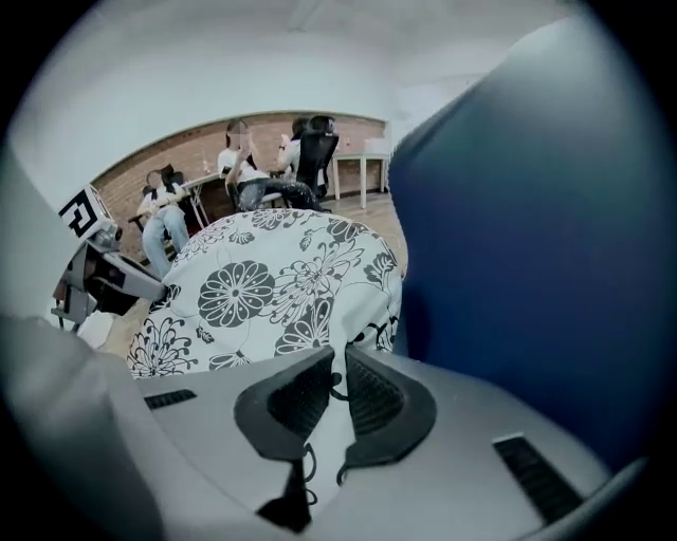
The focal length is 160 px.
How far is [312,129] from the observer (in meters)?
1.133

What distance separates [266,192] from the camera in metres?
1.223

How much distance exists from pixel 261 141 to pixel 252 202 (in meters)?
1.481

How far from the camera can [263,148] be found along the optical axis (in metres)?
1.750

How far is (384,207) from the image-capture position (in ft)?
7.481

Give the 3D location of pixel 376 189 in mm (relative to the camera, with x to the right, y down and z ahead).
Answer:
(780, -1750, 3235)

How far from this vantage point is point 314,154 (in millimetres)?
1329

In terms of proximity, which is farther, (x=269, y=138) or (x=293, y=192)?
(x=269, y=138)

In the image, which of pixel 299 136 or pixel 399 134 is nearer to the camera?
pixel 299 136

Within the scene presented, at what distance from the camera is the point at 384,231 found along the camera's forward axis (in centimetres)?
160.3

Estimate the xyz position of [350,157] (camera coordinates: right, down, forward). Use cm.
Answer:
(14.6, -158.4, 199.3)

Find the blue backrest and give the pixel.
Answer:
[529,254]

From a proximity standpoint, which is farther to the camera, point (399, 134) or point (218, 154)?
point (399, 134)

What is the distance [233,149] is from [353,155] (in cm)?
149.8

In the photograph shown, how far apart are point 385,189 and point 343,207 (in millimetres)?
1533

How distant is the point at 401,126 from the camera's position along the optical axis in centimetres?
244.6

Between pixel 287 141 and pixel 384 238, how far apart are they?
4.543 feet

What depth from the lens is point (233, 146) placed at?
1.065 metres
